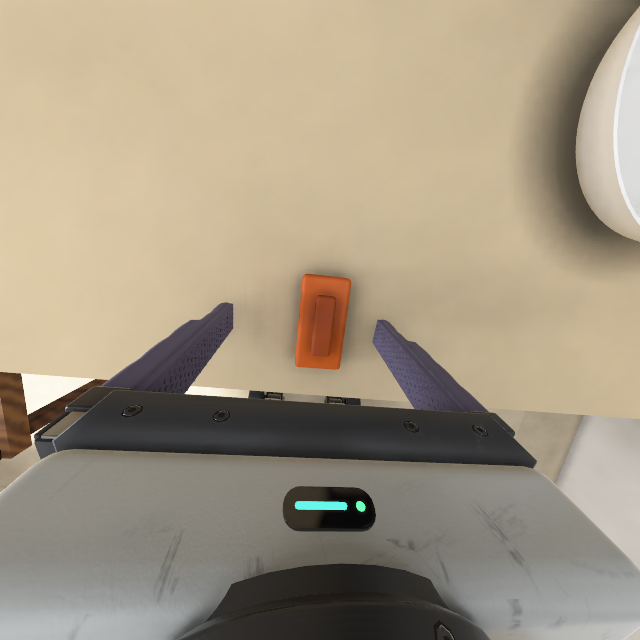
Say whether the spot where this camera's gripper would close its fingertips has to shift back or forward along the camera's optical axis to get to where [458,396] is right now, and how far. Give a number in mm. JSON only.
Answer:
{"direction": "back", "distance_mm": 98}

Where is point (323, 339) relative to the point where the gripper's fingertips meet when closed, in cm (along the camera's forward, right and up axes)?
(-0.2, 1.5, -1.4)

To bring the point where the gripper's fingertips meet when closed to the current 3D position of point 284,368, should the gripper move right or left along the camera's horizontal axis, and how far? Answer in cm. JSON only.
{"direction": "left", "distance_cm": 2.5}

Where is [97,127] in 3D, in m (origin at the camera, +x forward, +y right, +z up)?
(0.185, -0.180, 0.156)

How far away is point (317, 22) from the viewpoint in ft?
0.596

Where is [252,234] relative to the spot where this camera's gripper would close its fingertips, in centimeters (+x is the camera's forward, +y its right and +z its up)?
(0.4, -5.0, 8.3)

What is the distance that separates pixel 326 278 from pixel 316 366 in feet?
0.277

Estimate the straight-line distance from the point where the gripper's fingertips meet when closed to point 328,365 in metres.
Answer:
0.048

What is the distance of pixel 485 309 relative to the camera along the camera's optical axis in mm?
246

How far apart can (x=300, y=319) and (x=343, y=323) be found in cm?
4.0

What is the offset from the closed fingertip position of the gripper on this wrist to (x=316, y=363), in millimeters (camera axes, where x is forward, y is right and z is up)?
(13, 9, -39)

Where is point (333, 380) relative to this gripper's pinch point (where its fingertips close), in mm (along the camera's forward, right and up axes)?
(42, 27, -63)

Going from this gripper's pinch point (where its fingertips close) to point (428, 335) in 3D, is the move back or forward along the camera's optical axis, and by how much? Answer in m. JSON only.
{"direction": "forward", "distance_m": 0.040}

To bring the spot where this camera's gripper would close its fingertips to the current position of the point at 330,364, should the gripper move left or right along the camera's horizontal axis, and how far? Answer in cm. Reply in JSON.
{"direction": "right", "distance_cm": 2.3}

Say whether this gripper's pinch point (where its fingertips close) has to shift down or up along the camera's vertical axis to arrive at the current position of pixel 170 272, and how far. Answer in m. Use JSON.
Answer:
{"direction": "up", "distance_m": 0.048}

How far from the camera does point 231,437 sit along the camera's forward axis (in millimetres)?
60

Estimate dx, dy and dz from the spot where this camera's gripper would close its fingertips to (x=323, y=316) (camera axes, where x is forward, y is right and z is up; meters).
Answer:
(-0.007, 0.015, 0.007)

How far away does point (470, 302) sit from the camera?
0.798 feet

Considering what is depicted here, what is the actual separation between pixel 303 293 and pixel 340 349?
0.064m

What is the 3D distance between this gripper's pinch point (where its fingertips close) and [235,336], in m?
0.078
